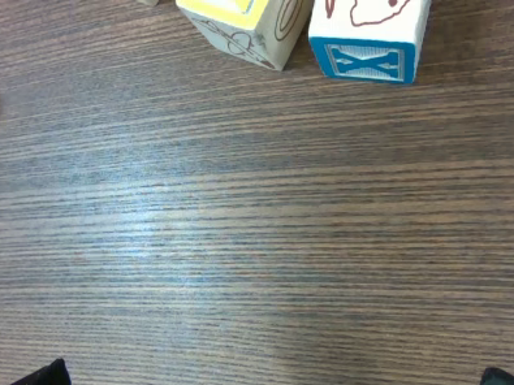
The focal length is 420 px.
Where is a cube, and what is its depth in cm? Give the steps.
Position in the image: (365, 31)
Edge pixels: (310, 41), (420, 41)
Size in the image = 420 − 310 = 110 px
True size ≈ 3.0 cm
Depth = focal length × true size / size in the image = 420 × 3.0 / 110 = 11.5 cm
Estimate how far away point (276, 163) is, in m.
0.151
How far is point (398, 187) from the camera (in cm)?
13.8
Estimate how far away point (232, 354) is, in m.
0.152
